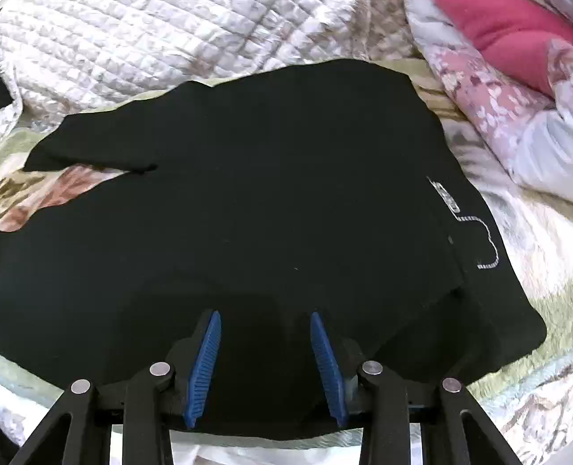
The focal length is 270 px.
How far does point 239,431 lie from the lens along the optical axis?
11.1 cm

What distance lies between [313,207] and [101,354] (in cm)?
17.2

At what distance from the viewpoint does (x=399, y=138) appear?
0.653 feet

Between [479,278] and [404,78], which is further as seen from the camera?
[404,78]

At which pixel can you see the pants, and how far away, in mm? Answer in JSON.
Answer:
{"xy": [243, 198], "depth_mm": 192}

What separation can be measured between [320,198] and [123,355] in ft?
0.532

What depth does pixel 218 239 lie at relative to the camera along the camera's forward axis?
0.172 meters

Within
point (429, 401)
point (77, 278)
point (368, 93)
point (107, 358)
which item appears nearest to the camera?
point (429, 401)

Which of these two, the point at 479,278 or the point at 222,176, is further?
the point at 222,176

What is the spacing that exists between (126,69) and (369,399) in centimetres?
57.2

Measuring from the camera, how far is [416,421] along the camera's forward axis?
6.3 cm

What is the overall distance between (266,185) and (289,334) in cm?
10.9

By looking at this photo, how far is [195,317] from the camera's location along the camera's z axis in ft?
0.475

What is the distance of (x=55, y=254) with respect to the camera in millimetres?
191

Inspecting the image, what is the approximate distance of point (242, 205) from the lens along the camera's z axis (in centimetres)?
18.8

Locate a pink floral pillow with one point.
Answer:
(532, 65)

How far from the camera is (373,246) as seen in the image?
0.472ft

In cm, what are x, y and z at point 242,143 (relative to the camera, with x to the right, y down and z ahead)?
(-3.8, -8.1, 23.6)

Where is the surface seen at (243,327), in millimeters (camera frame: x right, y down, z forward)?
(-22, 50, 135)
